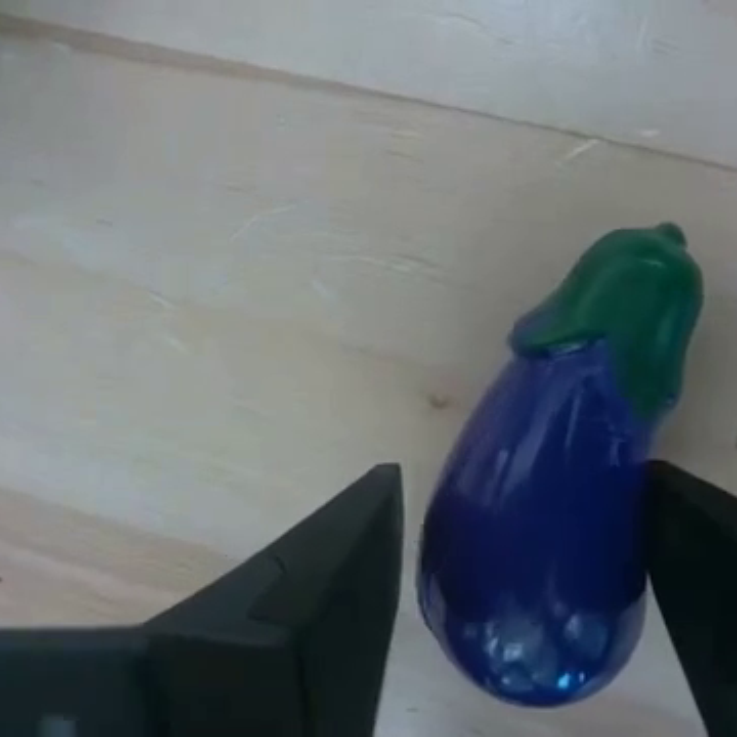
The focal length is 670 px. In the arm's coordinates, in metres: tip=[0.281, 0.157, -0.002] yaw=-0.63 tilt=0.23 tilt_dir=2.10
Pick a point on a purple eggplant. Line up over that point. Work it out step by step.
Purple eggplant: pixel (564, 518)
Where the gripper would land: (522, 486)
Offset right in the picture ≈ 0.008 m
Offset up in the picture ≈ 0.003 m
Picture right, in the arm's axes = (cos(yaw), sin(yaw)) = (cos(-0.63), sin(-0.63)) = (0.808, -0.589)
Picture up, in the arm's axes = (-sin(yaw), cos(yaw)) = (0.589, 0.808)
Move = offset right * picture right + offset up * picture up = 0.008 * (0.808, -0.589) + 0.003 * (0.589, 0.808) = (0.008, -0.002) m
New position = tip + move = (0.281, 0.157) + (0.008, -0.002) = (0.289, 0.155) m
Distance to move = sqrt(0.008^2 + (-0.002)^2) = 0.008 m
Lined up before moving (within 0.02 m)? 0.008 < 0.02, so yes
